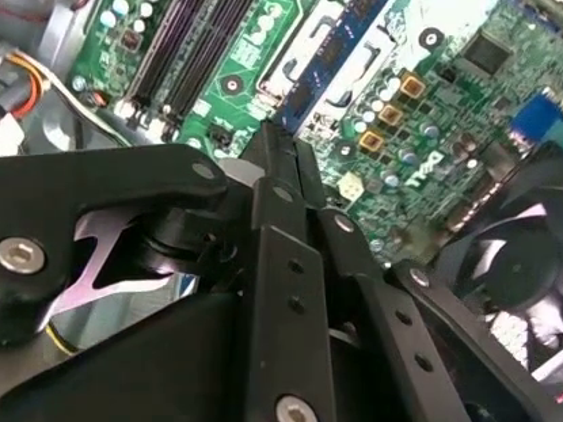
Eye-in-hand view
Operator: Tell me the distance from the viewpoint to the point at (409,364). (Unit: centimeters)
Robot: 8.6
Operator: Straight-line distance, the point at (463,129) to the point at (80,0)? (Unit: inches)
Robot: 8.7
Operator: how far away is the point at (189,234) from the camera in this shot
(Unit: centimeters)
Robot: 11.3
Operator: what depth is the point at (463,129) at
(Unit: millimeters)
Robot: 308
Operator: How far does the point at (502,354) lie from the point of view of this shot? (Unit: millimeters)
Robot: 114
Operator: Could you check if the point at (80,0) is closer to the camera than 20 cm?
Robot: No
